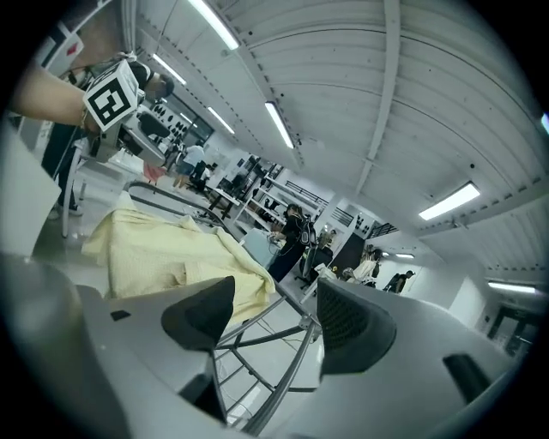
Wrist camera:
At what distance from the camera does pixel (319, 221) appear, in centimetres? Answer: approximately 339.2 cm
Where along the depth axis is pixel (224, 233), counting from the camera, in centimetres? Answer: approximately 49.1 cm
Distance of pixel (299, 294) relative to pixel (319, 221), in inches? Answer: approximately 74.9 in
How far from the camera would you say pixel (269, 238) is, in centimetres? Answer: approximately 202.7 cm
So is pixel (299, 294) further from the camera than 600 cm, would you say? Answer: no
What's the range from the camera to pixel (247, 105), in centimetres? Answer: approximately 251.1 cm
